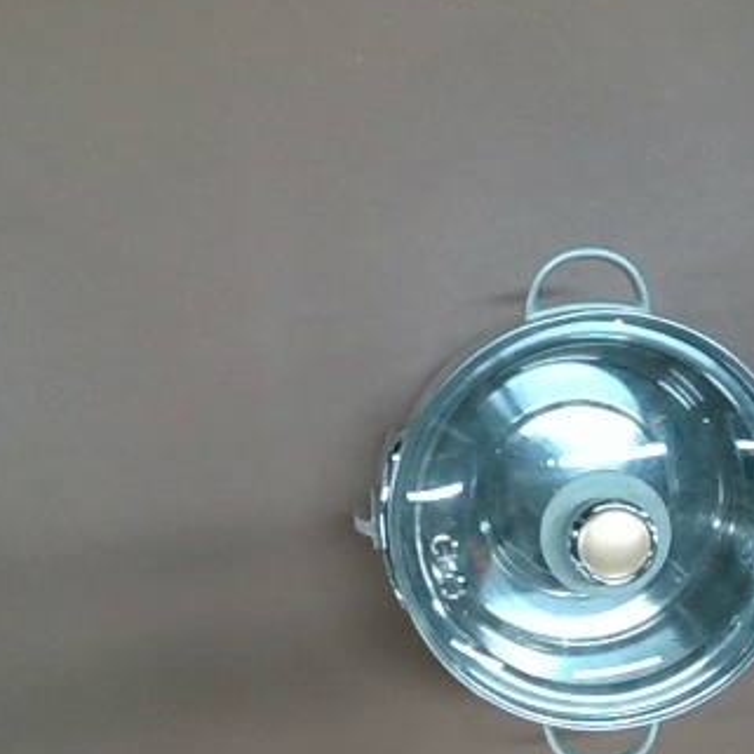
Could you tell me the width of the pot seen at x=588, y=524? About 25.5 centimeters across.
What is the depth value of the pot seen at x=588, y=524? 47.7 centimeters, roughly.
